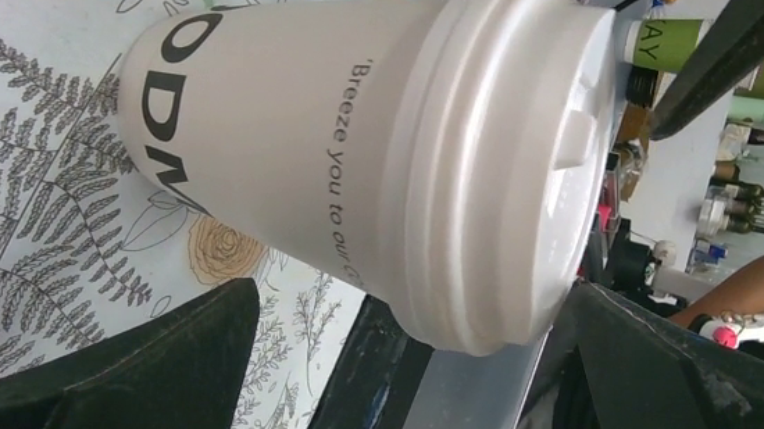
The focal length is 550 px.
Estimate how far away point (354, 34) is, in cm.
11.5
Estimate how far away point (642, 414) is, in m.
0.10
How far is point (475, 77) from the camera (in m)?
0.09
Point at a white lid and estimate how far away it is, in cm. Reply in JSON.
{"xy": [513, 92], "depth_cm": 9.4}
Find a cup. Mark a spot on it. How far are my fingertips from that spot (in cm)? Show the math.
Where the fingertips would meet: pixel (416, 294), depth ≈ 14.9 cm
Cup: pixel (411, 143), depth ≈ 9.7 cm
Forward = object depth - fingertip depth = 9.7 - 14.9 = -5.2 cm
Right of the fingertips ≈ 0.0 cm
Down from the fingertips ≈ -3.3 cm
Distance = √(forward² + right² + down²) = √((-5.2)² + 0.0² + (-3.3)²) = 6.2 cm
